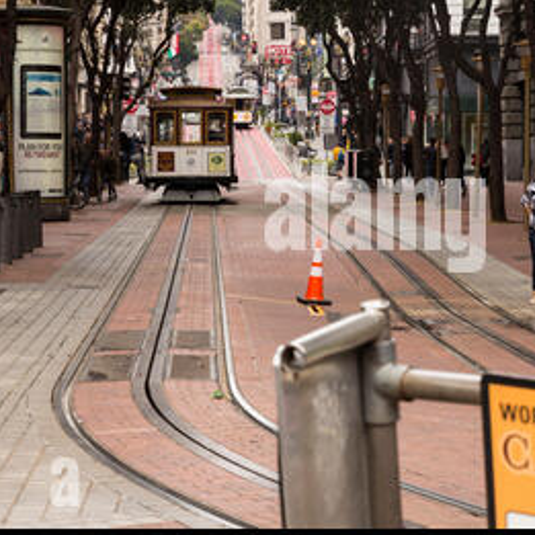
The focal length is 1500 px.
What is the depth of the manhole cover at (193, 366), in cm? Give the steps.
Opposite edges: (170, 366), (212, 367)
Actual size ≈ 35.9 cm
Apparent size = √((212 − 170)² + (367 − 366)²) = 42 px
Distance from the camera = focal length × actual size ÷ apparent size = 1500 × 35.9 ÷ 42 = 1282.1 cm
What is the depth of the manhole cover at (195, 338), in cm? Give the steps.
Opposite edges: (173, 339), (211, 340)
Actual size ≈ 36.8 cm
Apparent size = √((211 − 173)² + (340 − 339)²) = 38 px
Distance from the camera = focal length × actual size ÷ apparent size = 1500 × 36.8 ÷ 38 = 1452.6 cm
